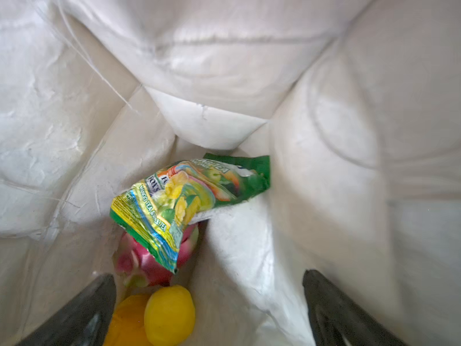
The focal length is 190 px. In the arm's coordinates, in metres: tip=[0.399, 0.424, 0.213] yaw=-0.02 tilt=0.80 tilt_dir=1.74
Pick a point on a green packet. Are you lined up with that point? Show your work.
Green packet: pixel (197, 185)
Spot straight below the gripper: (230, 255)
Gap right in the picture ≈ -0.021 m
Gap up in the picture ≈ 0.062 m
Picture right, in the arm's axes = (cos(yaw), sin(yaw)) = (cos(-0.02), sin(-0.02)) = (1.000, -0.020)
Picture up, in the arm's axes = (-sin(yaw), cos(yaw)) = (0.020, 1.000)
Move = gap right × picture right + gap up × picture up = -0.021 × (1.000, -0.020) + 0.062 × (0.020, 1.000) = (-0.020, 0.062) m
New position = tip + move = (0.399, 0.424) + (-0.020, 0.062) = (0.379, 0.486) m
Length of the move = √((-0.020)² + 0.062²) = 0.065 m
Lined up (within 0.02 m)? 0.065 ≥ 0.02, so no
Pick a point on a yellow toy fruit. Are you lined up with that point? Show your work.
Yellow toy fruit: pixel (170, 306)
Spot straight below the gripper: (230, 255)
Gap right in the picture ≈ -0.064 m
Gap up in the picture ≈ -0.045 m
Picture right, in the arm's axes = (cos(yaw), sin(yaw)) = (cos(-0.02), sin(-0.02)) = (1.000, -0.020)
Picture up, in the arm's axes = (-sin(yaw), cos(yaw)) = (0.020, 1.000)
Move = gap right × picture right + gap up × picture up = -0.064 × (1.000, -0.020) + (-0.045) × (0.020, 1.000) = (-0.065, -0.044) m
New position = tip + move = (0.399, 0.424) + (-0.065, -0.044) = (0.334, 0.380) m
Length of the move = √((-0.065)² + (-0.044)²) = 0.078 m
Lined up (within 0.02 m)? 0.078 ≥ 0.02, so no
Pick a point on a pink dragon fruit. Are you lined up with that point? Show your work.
Pink dragon fruit: pixel (135, 264)
Spot straight below the gripper: (230, 255)
Gap right in the picture ≈ -0.095 m
Gap up in the picture ≈ -0.005 m
Picture right, in the arm's axes = (cos(yaw), sin(yaw)) = (cos(-0.02), sin(-0.02)) = (1.000, -0.020)
Picture up, in the arm's axes = (-sin(yaw), cos(yaw)) = (0.020, 1.000)
Move = gap right × picture right + gap up × picture up = -0.095 × (1.000, -0.020) + (-0.005) × (0.020, 1.000) = (-0.095, -0.003) m
New position = tip + move = (0.399, 0.424) + (-0.095, -0.003) = (0.304, 0.421) m
Length of the move = √((-0.095)² + (-0.003)²) = 0.095 m
Lined up (within 0.02 m)? 0.095 ≥ 0.02, so no
